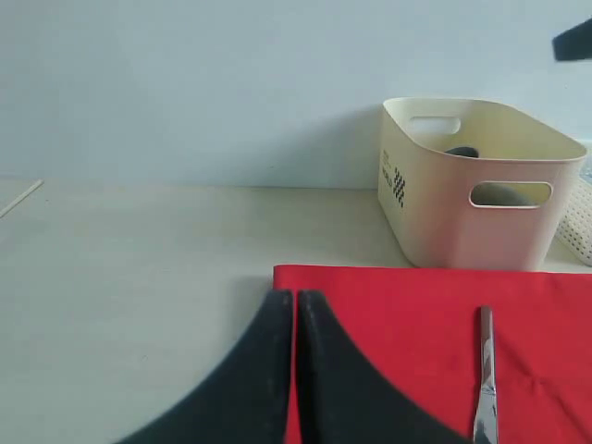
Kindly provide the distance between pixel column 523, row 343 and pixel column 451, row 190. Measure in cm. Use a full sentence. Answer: The direct distance between pixel column 523, row 343 and pixel column 451, row 190 works out to 15.3 centimeters.
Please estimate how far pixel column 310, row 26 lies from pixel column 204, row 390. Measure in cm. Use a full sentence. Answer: The estimated distance from pixel column 204, row 390 to pixel column 310, row 26 is 59.2 centimeters.
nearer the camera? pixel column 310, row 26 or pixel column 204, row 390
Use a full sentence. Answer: When pixel column 310, row 26 and pixel column 204, row 390 are compared by distance to the camera, the closer is pixel column 204, row 390.
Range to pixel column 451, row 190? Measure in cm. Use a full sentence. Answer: The camera sees pixel column 451, row 190 at a depth of 45.9 centimeters.
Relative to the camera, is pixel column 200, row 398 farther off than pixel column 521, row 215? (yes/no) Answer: No.
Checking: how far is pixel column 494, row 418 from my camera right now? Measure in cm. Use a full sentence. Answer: Pixel column 494, row 418 has a depth from the camera of 33.1 centimeters.
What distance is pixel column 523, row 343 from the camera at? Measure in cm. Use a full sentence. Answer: The distance between the lens and pixel column 523, row 343 is 40.0 centimeters.
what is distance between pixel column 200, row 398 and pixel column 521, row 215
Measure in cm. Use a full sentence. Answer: Pixel column 200, row 398 and pixel column 521, row 215 are 46.8 centimeters apart.
